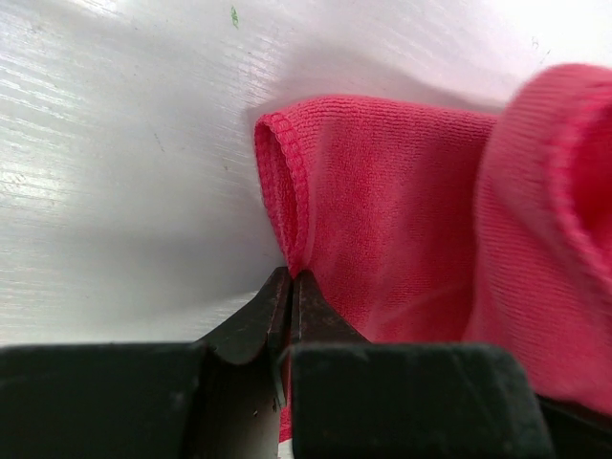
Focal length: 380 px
Before grasping the pink towel located at (x=370, y=181), should you move the gripper right? (Y/N)
Y
How much reach is still needed along the approach axis to get level with the pink towel located at (x=370, y=181) (cm)? Roughly is fine. Leave out the unit.
2
